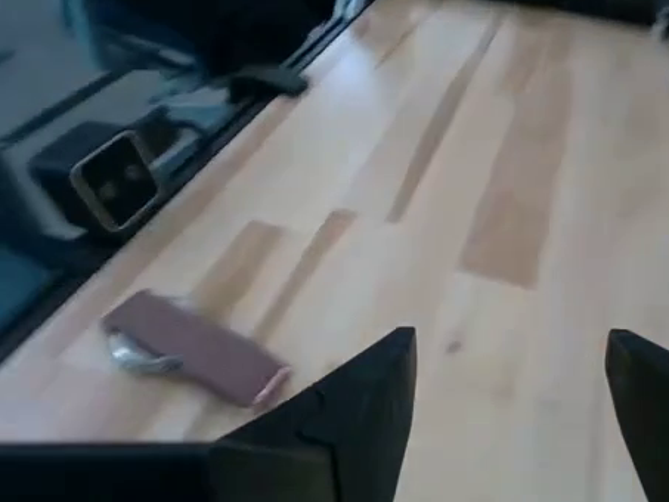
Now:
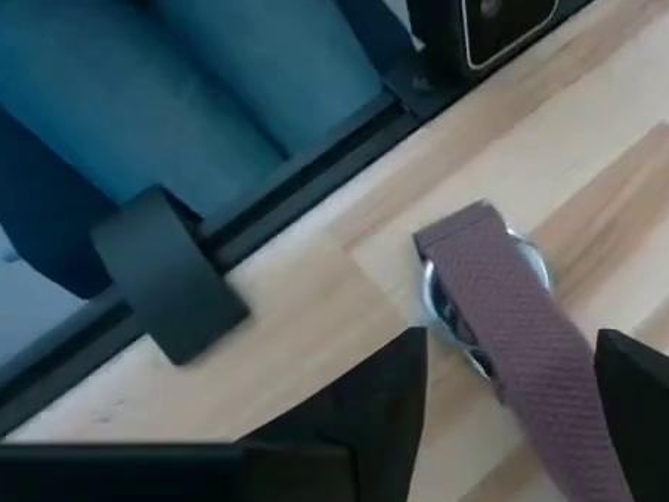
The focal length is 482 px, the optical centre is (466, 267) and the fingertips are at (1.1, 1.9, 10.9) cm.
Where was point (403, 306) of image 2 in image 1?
[103, 366]
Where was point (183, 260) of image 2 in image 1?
out of view
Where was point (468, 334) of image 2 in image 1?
[149, 352]
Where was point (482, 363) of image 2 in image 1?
[168, 366]
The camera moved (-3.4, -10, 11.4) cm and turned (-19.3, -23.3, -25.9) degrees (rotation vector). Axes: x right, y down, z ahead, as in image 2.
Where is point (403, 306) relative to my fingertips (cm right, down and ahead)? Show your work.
In image 1: (103, 366)
Lens distortion: small
With the camera's turn undone = (103, 366) rotated by (19.3, 23.3, 25.9) degrees = (366, 98)
Parallax in y = 98 - 306 = -208 px
Pixels from centre = 98 - 267 = -169 px
Depth = (focal length * move down - pixels from centre * move ahead) / parallax = (482 * (-10) - (-169) * 11.4) / (-208) = (-4820 - (-1926.6)) / (-208) = -2893.4 / (-208) = 13.9 cm
Right of the camera = (x - centre x) * depth / focal length = (403 - 466) * 13.9 / 482 = -1.8 cm
Down from the camera = (y - centre y) * depth / focal length = (306 - 267) * 13.9 / 482 = 1.1 cm
From the fingertips = (right, down, depth) - fingertips = (-1.8, 1.1, 13.9) - (1.1, 1.9, 10.9) = (-2.9, -0.8, 3.0) cm
Would closing now pinch that exact spot? no
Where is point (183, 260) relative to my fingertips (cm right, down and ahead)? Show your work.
In image 1: out of view, so can't triangulate
Depth: about 14.4 cm
Right of the camera = (x - centre x) * depth / focal length = (183 - 466) * 14.4 / 482 = -8.5 cm
Down from the camera = (y - centre y) * depth / focal length = (260 - 267) * 14.4 / 482 = -0.2 cm
From the fingertips = (right, down, depth) - fingertips = (-8.5, -0.2, 14.4) - (1.1, 1.9, 10.9) = (-9.6, -2.1, 3.5) cm
Would closing now pinch that exact spot? no
